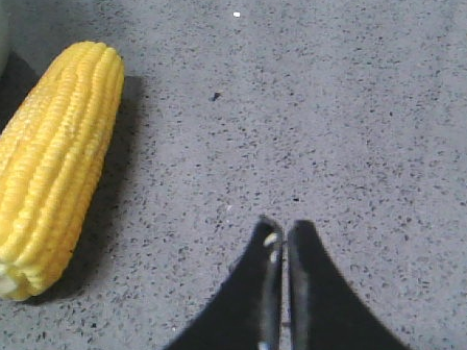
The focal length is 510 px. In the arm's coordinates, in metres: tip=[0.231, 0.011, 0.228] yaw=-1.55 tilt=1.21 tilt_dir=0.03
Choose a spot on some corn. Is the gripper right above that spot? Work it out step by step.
Corn: pixel (15, 231)
Spot straight below the gripper: below the image
Offset right in the image: about -0.114 m
Offset up in the image: about 0.063 m
Image right, in the arm's axes = (cos(yaw), sin(yaw)) = (cos(-1.55), sin(-1.55)) = (0.021, -1.000)
Image up, in the arm's axes = (-sin(yaw), cos(yaw)) = (1.000, 0.021)
Move = offset right * image right + offset up * image up = -0.114 * (0.021, -1.000) + 0.063 * (1.000, 0.021) = (0.061, 0.115) m
Target = tip + move = (0.231, 0.011) + (0.061, 0.115) = (0.292, 0.126) m
Distance to move = sqrt(0.061^2 + 0.115^2) = 0.130 m
Lined up (within 0.02 m)? 0.130 >= 0.02, so no
